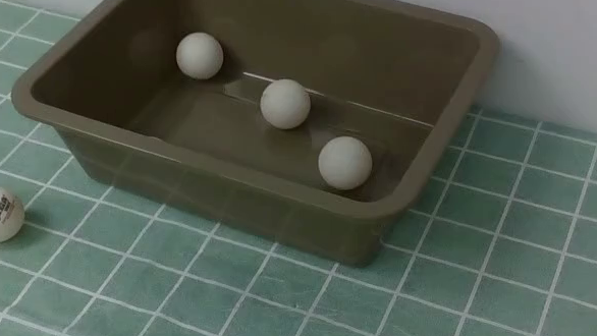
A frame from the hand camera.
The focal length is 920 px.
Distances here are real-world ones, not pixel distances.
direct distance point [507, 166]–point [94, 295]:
326 mm
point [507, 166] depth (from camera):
716 mm
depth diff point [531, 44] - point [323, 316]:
95 mm
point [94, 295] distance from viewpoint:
641 mm
